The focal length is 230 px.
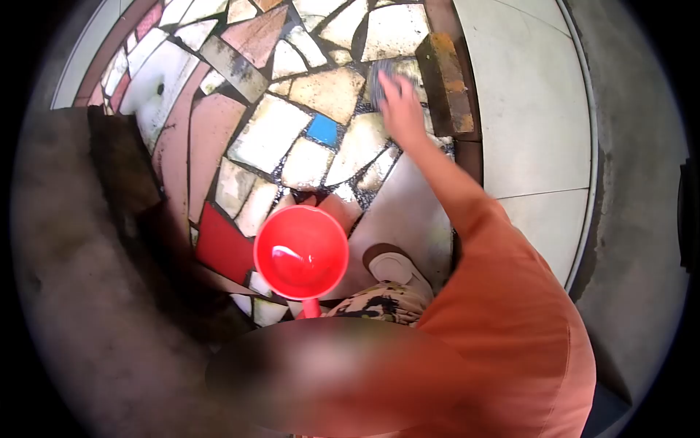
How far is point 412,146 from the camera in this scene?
36.5 cm

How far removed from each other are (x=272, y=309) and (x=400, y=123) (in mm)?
643

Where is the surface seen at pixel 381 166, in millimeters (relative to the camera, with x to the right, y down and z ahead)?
(68, -120, 524)

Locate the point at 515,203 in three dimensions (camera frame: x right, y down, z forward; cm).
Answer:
(36.4, -3.0, 40.8)

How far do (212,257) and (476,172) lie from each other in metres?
0.760

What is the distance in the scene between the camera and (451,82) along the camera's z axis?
0.364 m

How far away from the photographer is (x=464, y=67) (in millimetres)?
346

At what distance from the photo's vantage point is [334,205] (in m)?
0.546

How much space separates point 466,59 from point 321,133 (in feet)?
1.222

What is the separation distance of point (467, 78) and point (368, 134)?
26.4cm

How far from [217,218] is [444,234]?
0.634 m

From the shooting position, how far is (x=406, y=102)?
0.352 metres

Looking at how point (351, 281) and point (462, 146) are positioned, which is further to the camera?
point (351, 281)

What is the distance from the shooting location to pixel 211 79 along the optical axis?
0.439m

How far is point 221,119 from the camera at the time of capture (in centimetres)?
47.4

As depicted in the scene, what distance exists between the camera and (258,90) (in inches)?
18.26

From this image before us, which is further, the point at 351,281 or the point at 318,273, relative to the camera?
the point at 351,281

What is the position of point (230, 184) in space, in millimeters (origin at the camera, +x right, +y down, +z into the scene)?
(-328, -85, 531)

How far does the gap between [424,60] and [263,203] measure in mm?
525

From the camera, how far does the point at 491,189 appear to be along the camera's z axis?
399 mm
